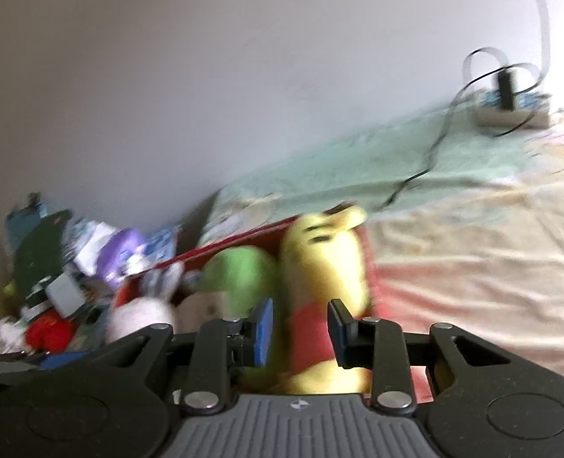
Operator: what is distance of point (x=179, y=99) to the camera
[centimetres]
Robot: 64.2 cm or so.
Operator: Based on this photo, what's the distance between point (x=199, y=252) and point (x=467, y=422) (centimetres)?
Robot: Approximately 32.8 cm.
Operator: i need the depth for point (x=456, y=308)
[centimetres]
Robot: About 30.4 cm.
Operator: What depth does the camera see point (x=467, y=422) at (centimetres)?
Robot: It's roughly 4.5 cm from the lens.
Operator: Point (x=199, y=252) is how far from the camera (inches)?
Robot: Approximately 13.8 in.
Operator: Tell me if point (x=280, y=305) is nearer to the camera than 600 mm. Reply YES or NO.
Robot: YES
